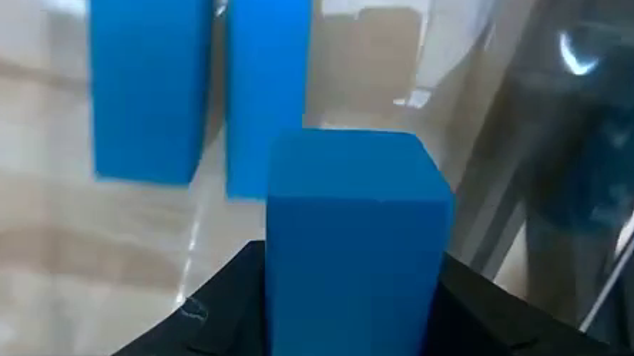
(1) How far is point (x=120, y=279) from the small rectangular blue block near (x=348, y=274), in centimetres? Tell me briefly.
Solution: Estimated: 16.6 cm.
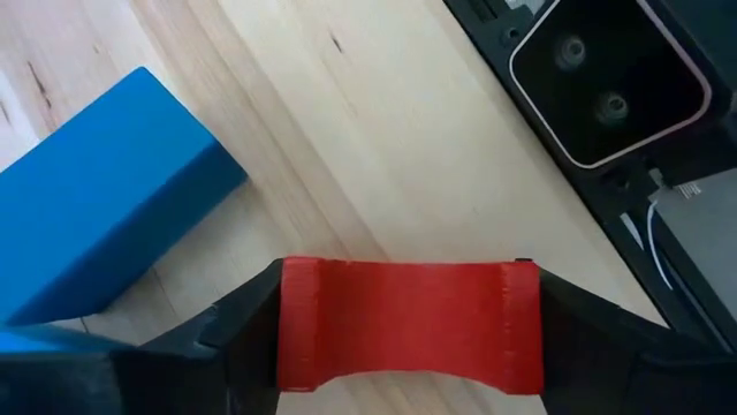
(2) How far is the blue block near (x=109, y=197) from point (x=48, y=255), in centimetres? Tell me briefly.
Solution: Estimated: 1.8 cm.
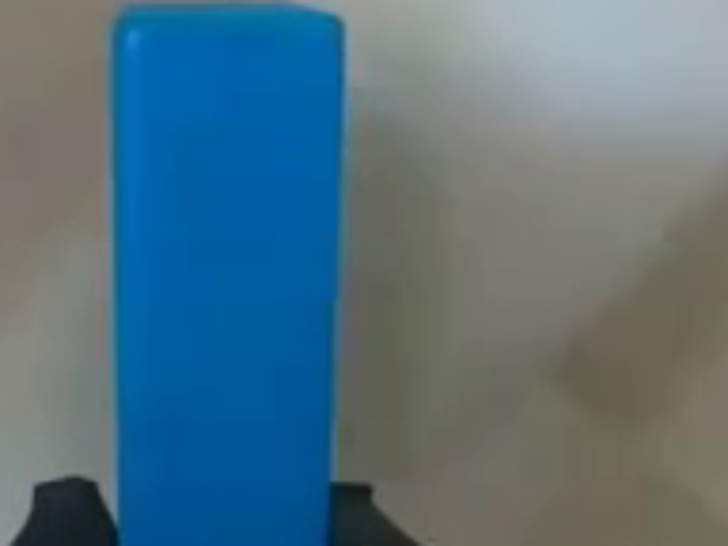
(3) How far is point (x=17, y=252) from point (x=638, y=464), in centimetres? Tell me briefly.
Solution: Estimated: 6.6 cm.
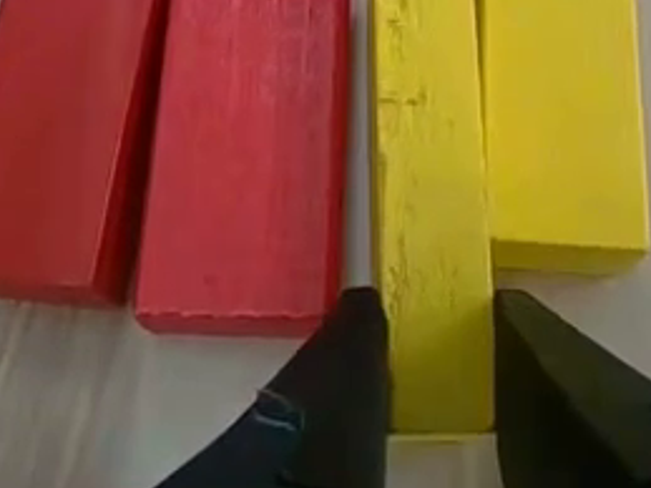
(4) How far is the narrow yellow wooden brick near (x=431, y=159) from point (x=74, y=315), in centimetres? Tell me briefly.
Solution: Estimated: 6.1 cm.
